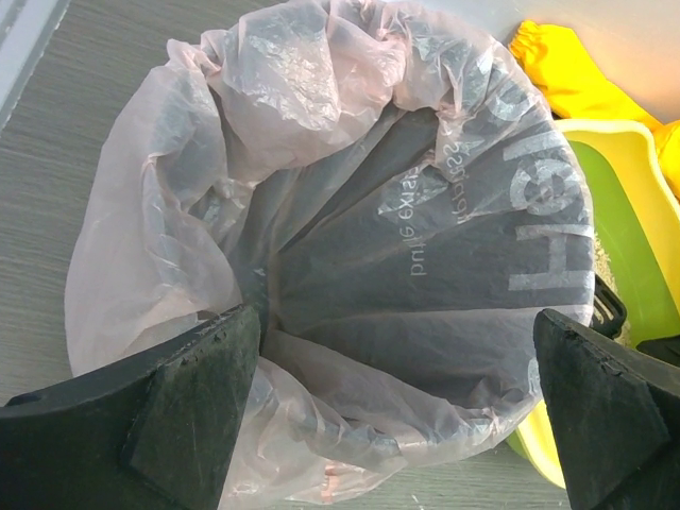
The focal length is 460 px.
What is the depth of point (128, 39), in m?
0.45
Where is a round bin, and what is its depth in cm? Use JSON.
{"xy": [377, 214], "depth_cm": 29.9}
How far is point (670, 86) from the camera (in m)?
0.71
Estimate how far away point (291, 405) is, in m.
0.16
